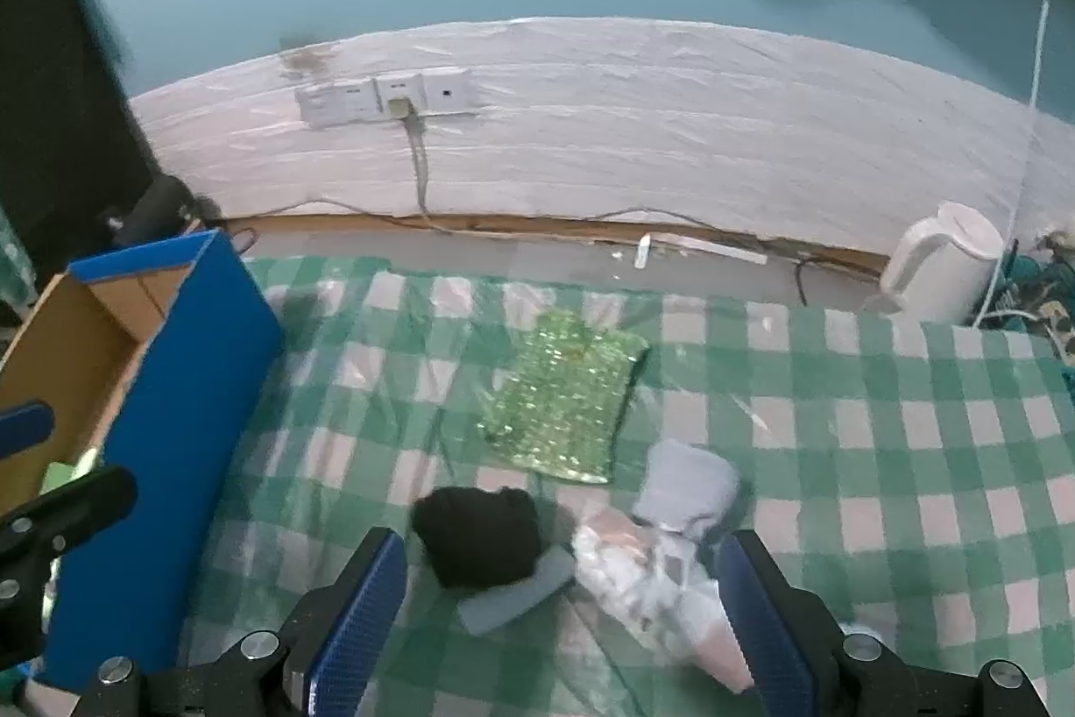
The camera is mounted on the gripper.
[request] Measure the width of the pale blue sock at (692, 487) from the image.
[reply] 5.1 cm
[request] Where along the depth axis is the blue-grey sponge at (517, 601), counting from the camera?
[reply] 27.5 cm
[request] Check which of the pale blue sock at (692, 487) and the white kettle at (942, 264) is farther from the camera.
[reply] The white kettle
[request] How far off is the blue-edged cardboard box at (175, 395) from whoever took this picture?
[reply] 26.8 cm
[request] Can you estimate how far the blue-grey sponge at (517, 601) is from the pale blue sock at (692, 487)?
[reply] 11.1 cm
